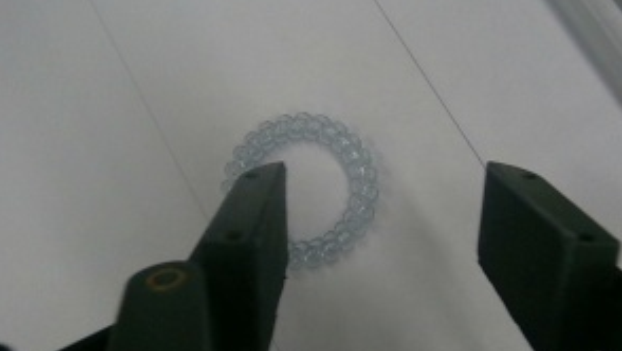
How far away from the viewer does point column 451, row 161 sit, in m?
It's 0.155 m away.
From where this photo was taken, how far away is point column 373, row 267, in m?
I'd say 0.157 m.
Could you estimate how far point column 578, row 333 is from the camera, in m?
Approximately 0.072 m.
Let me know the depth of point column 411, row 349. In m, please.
Estimated at 0.152 m.
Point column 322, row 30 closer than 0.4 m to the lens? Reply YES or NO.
YES.
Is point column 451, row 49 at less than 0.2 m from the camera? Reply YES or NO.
YES.
